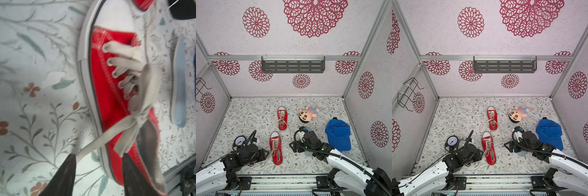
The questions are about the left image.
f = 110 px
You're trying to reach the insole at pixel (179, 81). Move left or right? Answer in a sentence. For the insole at pixel (179, 81), it's right.
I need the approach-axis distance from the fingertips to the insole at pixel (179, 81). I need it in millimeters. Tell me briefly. About 227mm along the axis.
